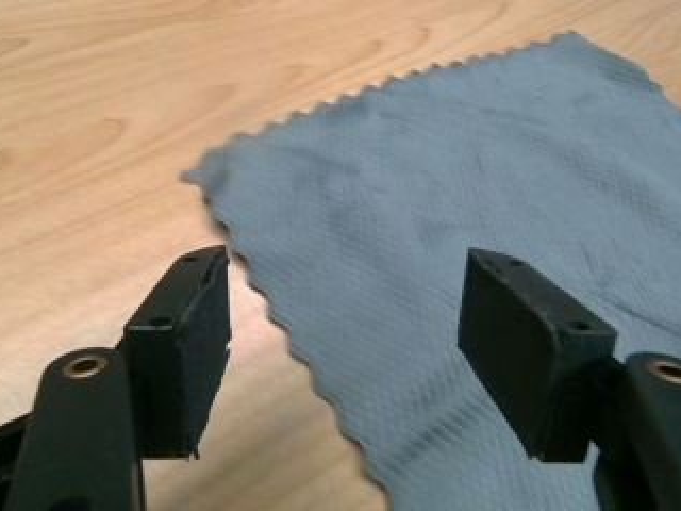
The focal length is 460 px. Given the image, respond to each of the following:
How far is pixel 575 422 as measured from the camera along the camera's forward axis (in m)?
0.073

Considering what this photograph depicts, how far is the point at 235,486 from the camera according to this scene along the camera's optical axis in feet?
0.395

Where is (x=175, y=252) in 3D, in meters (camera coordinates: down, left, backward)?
(-0.001, 0.056, -0.152)

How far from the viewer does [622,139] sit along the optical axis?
0.234 m

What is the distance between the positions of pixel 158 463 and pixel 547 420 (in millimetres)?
97

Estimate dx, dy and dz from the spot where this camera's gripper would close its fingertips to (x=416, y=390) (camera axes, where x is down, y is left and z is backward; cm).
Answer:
(3.4, -2.3, -3.1)

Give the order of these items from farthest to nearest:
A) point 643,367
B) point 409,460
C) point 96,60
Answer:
point 96,60, point 409,460, point 643,367

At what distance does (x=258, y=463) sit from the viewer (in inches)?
4.90

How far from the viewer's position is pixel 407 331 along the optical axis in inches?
6.12

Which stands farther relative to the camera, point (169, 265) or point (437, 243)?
point (437, 243)

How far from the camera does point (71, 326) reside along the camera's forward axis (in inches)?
5.18

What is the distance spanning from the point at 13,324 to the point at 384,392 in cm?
11.3

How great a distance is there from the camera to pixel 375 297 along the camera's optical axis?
0.159m

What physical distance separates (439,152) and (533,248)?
0.055 meters

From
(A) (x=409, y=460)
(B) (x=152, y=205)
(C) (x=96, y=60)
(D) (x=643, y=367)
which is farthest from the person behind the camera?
(C) (x=96, y=60)

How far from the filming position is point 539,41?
0.878 feet

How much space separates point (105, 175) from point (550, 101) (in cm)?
21.1

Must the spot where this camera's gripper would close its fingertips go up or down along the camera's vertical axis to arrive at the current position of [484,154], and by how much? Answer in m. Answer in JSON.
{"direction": "up", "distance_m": 0.052}

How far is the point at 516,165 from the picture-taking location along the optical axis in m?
0.209

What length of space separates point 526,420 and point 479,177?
139 millimetres

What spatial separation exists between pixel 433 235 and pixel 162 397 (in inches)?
5.07

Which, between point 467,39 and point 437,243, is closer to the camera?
point 437,243

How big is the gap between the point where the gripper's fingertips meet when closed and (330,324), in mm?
39

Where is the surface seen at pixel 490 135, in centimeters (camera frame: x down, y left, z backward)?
(-5.5, -6.7, -21.6)

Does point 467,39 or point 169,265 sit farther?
point 467,39

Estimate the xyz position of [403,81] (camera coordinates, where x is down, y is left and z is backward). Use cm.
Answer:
(-8.3, -2.9, -22.4)

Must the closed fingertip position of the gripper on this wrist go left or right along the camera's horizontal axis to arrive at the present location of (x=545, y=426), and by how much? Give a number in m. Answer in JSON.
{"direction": "right", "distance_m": 0.032}
